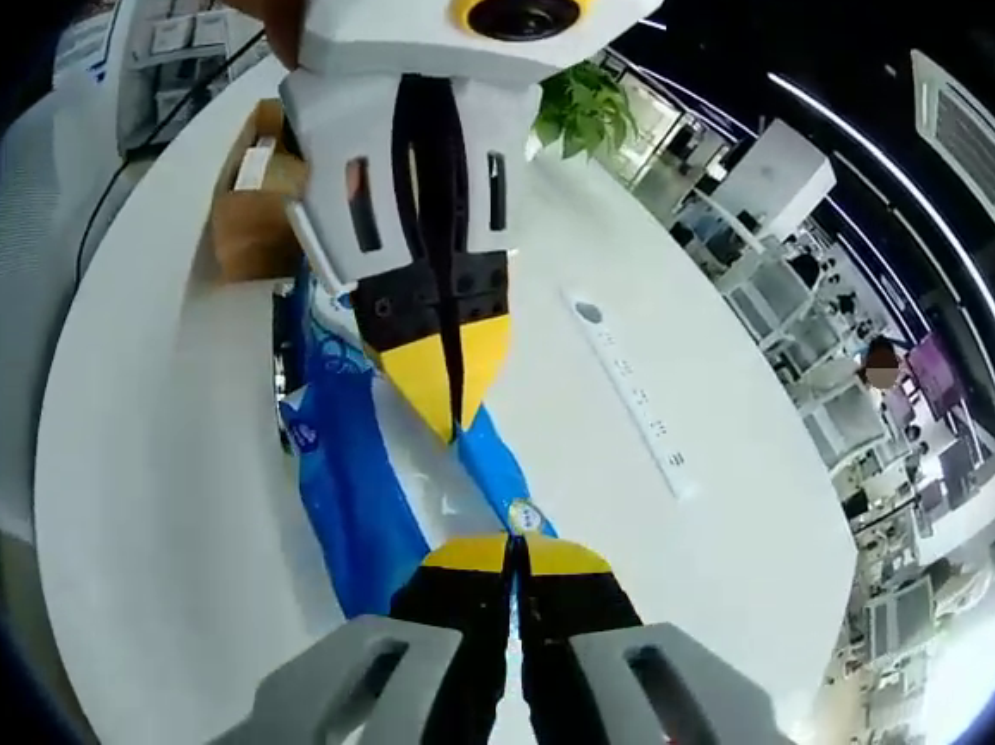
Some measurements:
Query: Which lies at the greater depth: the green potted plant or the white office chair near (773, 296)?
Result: white office chair
